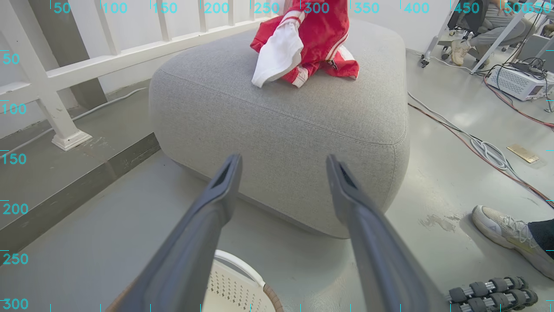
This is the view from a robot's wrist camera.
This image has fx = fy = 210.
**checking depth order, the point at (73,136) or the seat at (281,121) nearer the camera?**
the seat at (281,121)

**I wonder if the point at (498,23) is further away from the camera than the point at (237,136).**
yep

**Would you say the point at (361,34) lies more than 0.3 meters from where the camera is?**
yep

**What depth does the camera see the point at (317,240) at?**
0.522 meters

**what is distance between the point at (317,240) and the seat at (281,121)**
0.338 meters

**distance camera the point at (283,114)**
0.343 meters

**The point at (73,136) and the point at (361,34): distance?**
0.924 meters

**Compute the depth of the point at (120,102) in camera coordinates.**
0.714 meters

